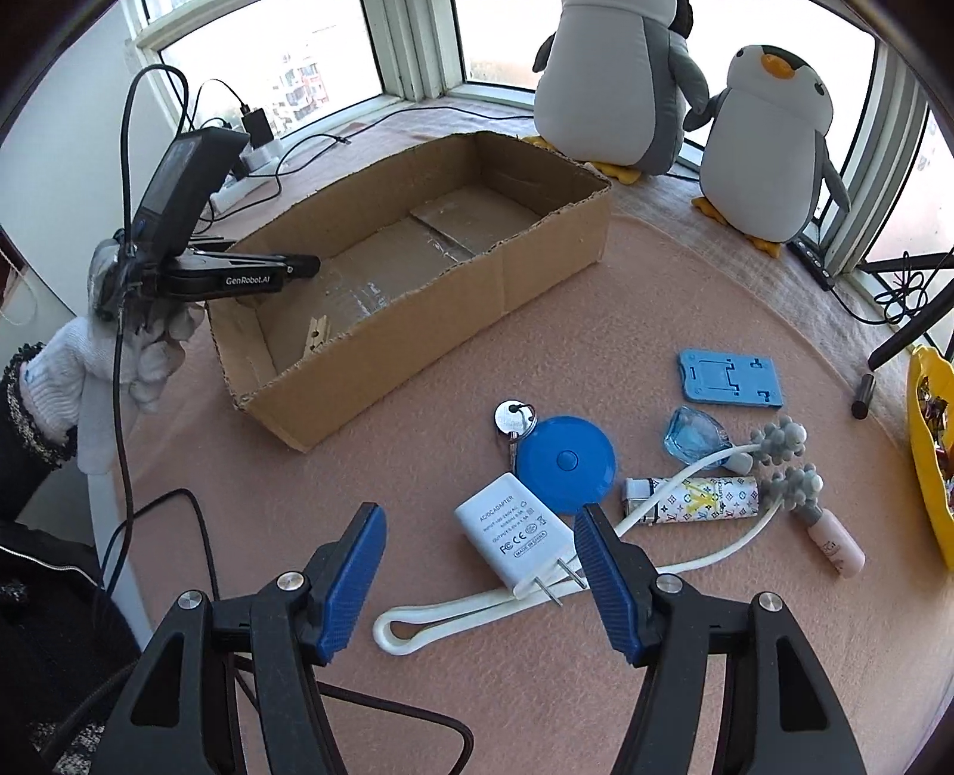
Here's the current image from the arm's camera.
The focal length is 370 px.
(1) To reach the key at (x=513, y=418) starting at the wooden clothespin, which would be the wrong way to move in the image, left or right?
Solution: Left.
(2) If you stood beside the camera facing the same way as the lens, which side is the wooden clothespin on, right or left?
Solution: Left.
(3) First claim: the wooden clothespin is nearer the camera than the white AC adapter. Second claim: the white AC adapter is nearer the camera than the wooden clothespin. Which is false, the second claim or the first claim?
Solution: The first claim.
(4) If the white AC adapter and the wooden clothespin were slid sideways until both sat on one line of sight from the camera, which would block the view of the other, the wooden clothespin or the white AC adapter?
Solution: The white AC adapter.
